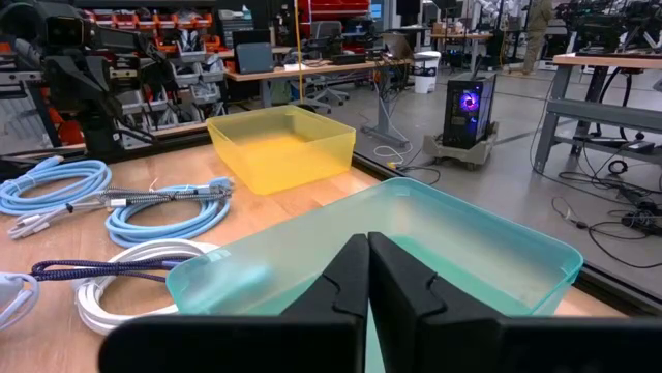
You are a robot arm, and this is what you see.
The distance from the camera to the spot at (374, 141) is 3282 millimeters.
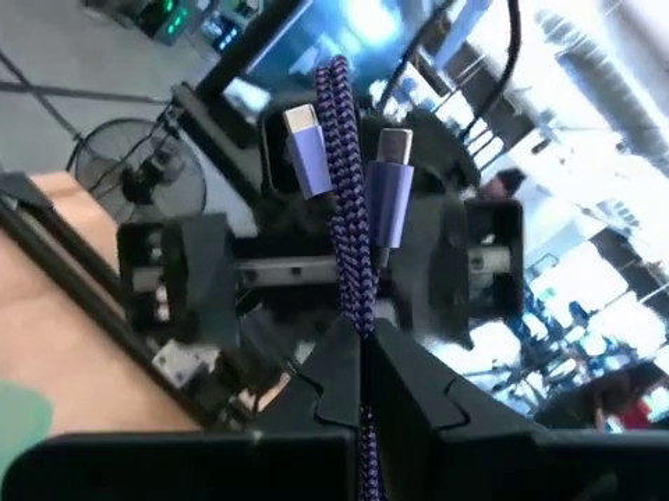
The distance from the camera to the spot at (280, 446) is 35 millimeters.
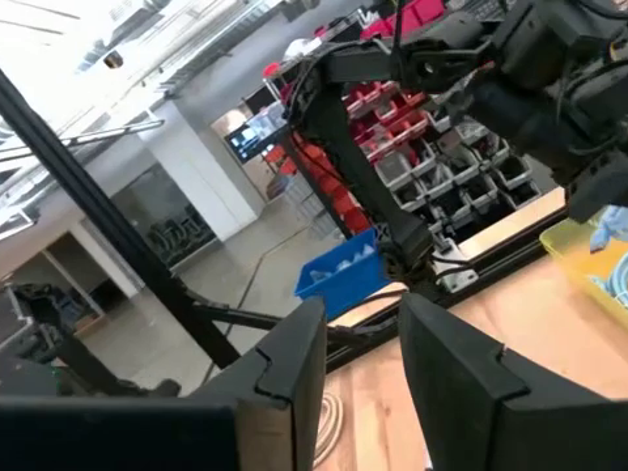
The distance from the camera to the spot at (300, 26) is 5070 millimeters.
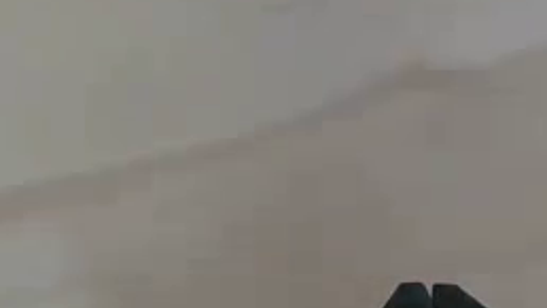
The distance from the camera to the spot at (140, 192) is 157 millimeters.
